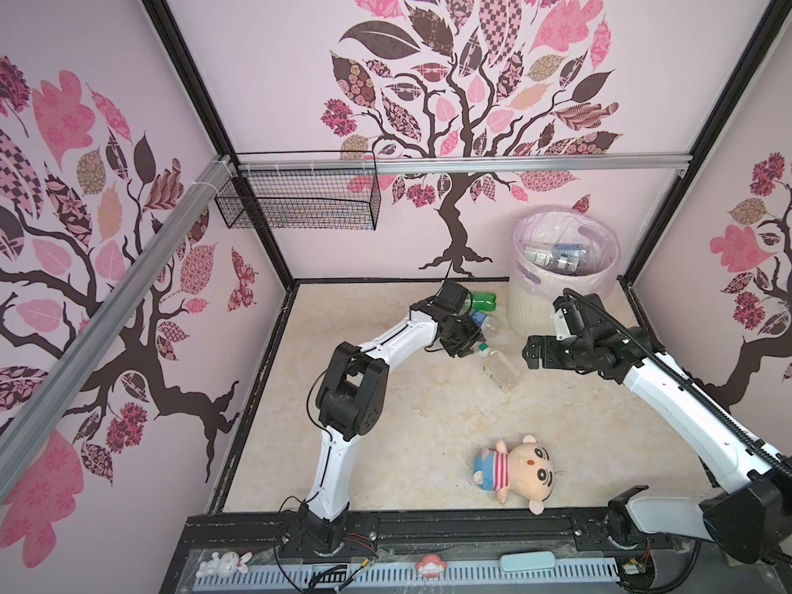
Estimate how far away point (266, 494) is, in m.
0.80
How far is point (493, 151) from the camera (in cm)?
95.0
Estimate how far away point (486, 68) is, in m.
0.79
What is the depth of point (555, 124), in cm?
89.1
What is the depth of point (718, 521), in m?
0.44
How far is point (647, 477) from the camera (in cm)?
83.5
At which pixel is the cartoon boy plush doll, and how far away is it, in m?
(525, 471), 0.763 m
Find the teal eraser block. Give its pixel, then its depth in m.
(544, 559), 0.693 m
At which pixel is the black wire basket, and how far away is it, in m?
(336, 190), 0.967 m
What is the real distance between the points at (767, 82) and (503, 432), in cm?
97.0
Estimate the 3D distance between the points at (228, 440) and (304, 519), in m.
0.41
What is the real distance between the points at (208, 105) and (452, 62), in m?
0.56
